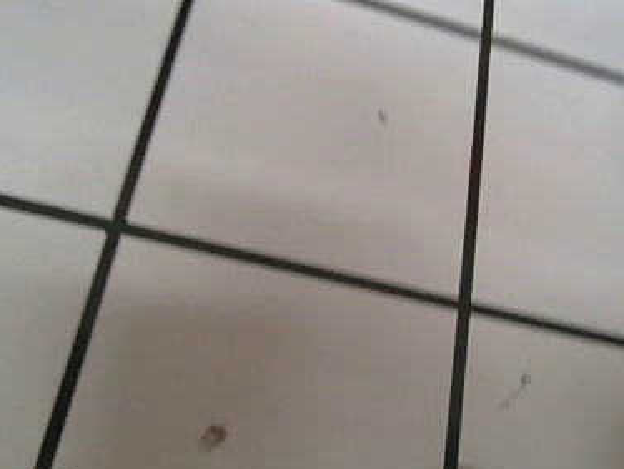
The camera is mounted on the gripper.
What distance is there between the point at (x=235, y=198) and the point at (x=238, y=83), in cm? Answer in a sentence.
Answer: The distance of the point at (x=235, y=198) from the point at (x=238, y=83) is about 3.9 centimetres.
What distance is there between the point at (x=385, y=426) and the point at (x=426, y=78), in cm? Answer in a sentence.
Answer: The distance of the point at (x=385, y=426) from the point at (x=426, y=78) is about 11.4 centimetres.
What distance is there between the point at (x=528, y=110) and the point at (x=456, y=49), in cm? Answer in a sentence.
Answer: The distance of the point at (x=528, y=110) from the point at (x=456, y=49) is about 3.2 centimetres.
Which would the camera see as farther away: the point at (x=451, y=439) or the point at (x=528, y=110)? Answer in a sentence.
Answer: Between the point at (x=451, y=439) and the point at (x=528, y=110), the one lying at greater depth is the point at (x=528, y=110).
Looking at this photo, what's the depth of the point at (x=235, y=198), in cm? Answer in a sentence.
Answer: The depth at the point at (x=235, y=198) is 18.8 centimetres.
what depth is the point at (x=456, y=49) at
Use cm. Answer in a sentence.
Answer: The range from the camera to the point at (x=456, y=49) is 22.6 centimetres.
